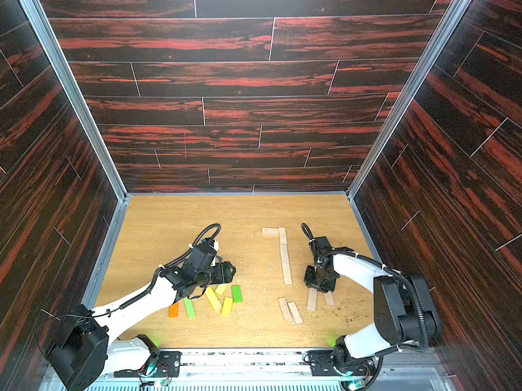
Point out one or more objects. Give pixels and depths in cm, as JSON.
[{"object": "natural wood block", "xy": [285, 259], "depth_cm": 98.1}, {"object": "natural wood block lying crosswise", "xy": [265, 230], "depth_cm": 106.0}, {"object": "short green block", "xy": [237, 289], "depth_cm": 90.0}, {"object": "small yellow block", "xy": [226, 308], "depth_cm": 85.1}]
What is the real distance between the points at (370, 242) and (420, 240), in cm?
28.0
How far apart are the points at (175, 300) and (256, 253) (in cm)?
48.6
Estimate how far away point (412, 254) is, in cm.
84.5
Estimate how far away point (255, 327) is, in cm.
82.2
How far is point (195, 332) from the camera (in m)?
0.817
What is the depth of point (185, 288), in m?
0.589
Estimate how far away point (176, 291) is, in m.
0.566
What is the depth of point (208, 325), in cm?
82.0
